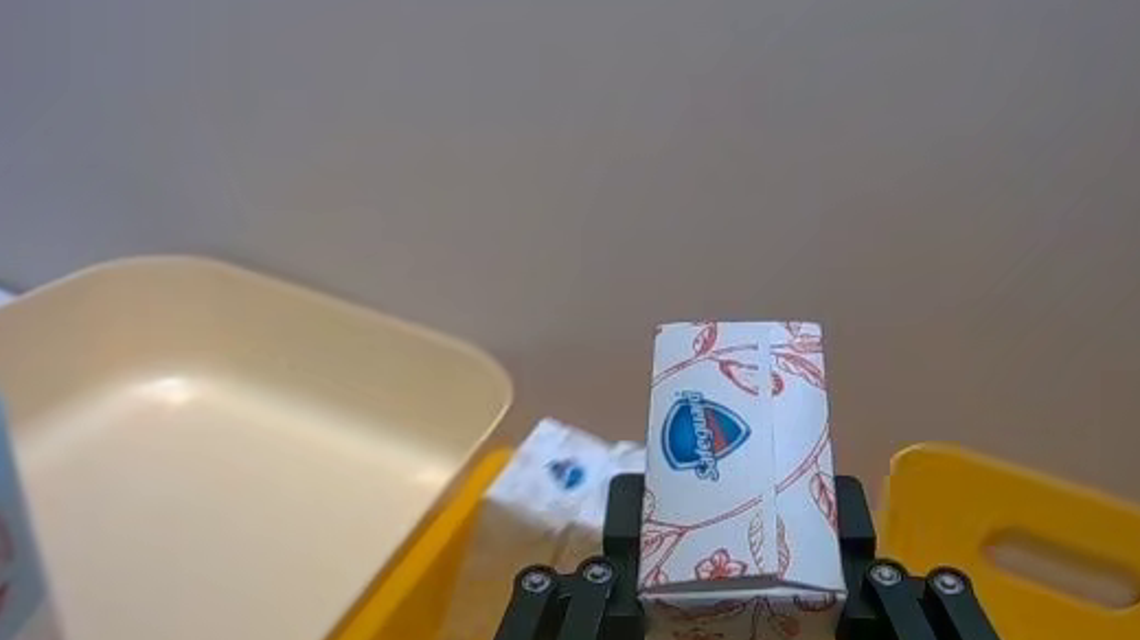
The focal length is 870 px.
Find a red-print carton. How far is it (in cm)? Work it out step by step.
Pixel: (739, 544)
Edge pixels: (645, 505), (834, 505)
Apparent size = 834 - 645 = 189 px
Actual size: about 3.3 cm
Depth = focal length * actual size / apparent size = 870 * 3.3 / 189 = 15.2 cm
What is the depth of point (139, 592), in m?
0.384
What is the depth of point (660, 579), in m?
0.145
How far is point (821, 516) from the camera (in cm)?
15.0
